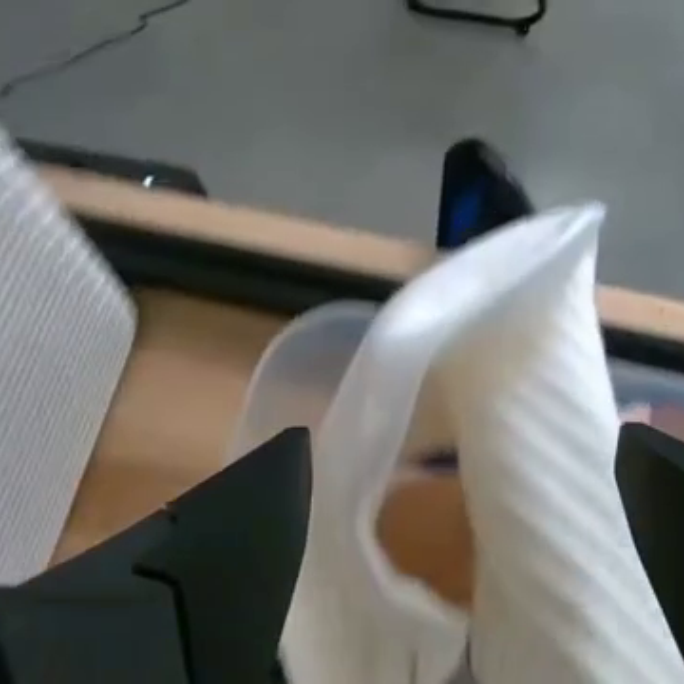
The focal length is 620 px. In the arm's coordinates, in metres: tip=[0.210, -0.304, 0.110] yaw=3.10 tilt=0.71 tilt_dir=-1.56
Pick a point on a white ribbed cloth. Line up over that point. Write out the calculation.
White ribbed cloth: at (534, 513)
Where the gripper would land: (462, 500)
Gap right in the image: about 0.021 m
Gap up in the image: about -0.005 m
Image right, in the arm's axes = (cos(yaw), sin(yaw)) = (cos(3.10), sin(3.10)) = (-0.999, 0.042)
Image up, in the arm's axes = (-sin(yaw), cos(yaw)) = (-0.042, -0.999)
Move = gap right * image right + gap up * image up = 0.021 * (-0.999, 0.042) + (-0.005) * (-0.042, -0.999) = (-0.021, 0.006) m
Goal = tip + move = (0.210, -0.304) + (-0.021, 0.006) = (0.189, -0.298) m
Length of the move = sqrt((-0.021)^2 + 0.006^2) = 0.022 m
Lined up before moving (within 0.02 m)? 0.022 >= 0.02, so no
